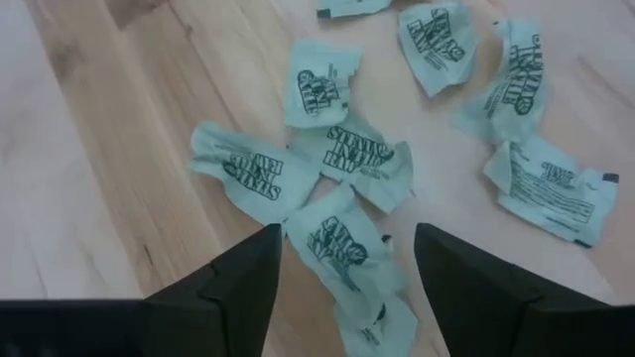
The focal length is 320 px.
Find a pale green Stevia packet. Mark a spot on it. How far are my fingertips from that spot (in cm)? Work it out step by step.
Where the fingertips would meet: pixel (349, 234), depth ≈ 10.9 cm
Pale green Stevia packet: pixel (270, 179), depth ≈ 15.3 cm
Ahead = object depth − fingertip depth = 15.3 − 10.9 = 4.4 cm
Right of the fingertips ≈ -3.3 cm
Down from the fingertips ≈ -1.8 cm
Total distance = √(ahead² + right² + down²) = √(4.4² + (-3.3)² + (-1.8)²) = 5.8 cm
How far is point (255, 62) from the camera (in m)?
0.168
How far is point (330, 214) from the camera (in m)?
0.146
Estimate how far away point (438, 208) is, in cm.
14.1
